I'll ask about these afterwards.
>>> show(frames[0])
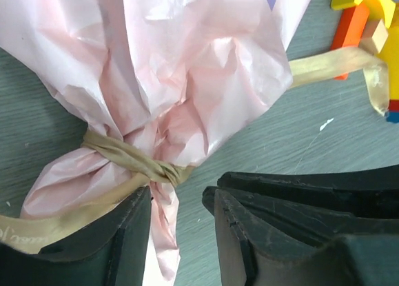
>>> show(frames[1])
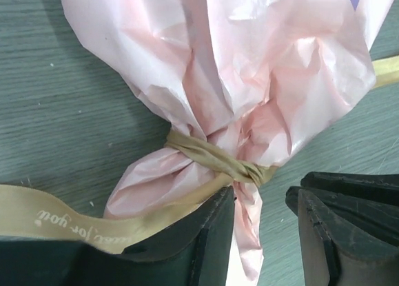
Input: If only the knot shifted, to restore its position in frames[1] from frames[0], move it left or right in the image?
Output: Right
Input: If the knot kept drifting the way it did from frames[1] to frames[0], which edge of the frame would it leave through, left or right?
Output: Left
